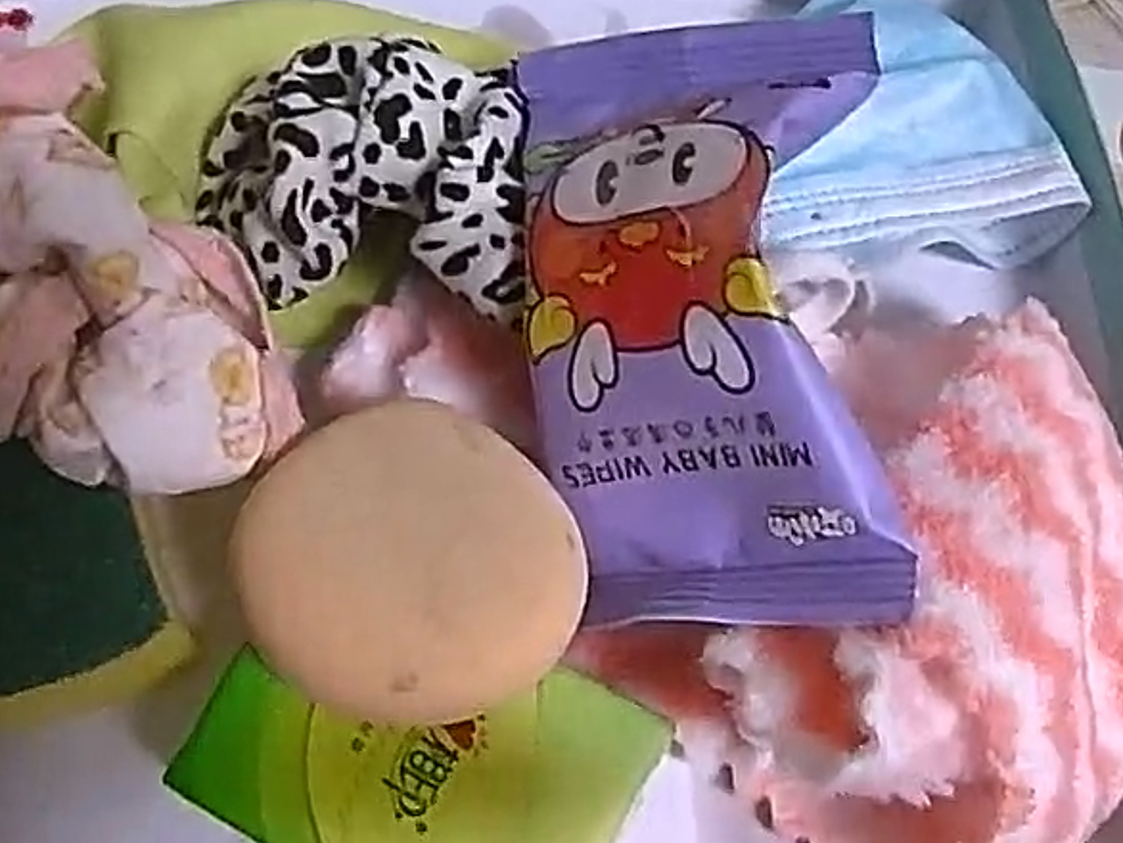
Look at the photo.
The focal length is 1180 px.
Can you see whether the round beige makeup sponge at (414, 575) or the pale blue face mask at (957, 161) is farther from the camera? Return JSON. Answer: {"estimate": "pale blue face mask"}
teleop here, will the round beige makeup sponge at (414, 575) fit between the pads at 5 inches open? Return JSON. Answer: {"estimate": true}
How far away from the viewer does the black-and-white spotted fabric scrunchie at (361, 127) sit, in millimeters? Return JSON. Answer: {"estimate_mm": 178}
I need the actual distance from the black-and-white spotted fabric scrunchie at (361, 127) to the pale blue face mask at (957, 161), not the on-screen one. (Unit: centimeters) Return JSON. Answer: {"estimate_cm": 11.9}
